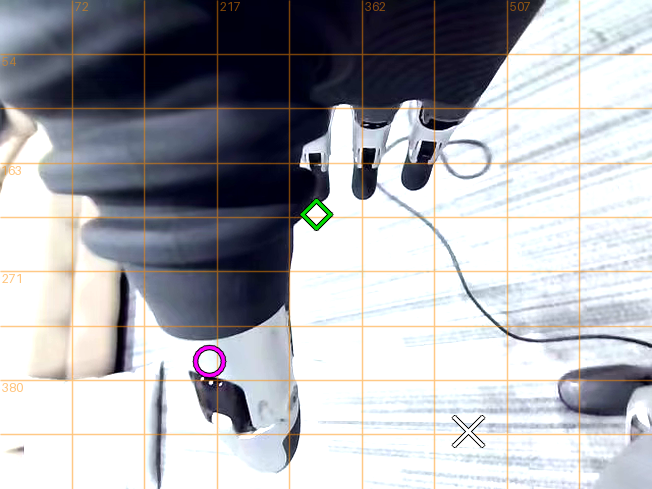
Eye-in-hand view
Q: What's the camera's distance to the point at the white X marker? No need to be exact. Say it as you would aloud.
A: Five hundred seventy-three millimetres
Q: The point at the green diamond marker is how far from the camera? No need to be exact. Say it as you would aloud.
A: Eight hundred sixty-six millimetres
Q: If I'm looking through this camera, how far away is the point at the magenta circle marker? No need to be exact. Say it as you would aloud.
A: Sixty-three millimetres
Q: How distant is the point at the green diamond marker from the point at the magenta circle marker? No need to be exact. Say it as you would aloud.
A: Eight hundred sixteen millimetres
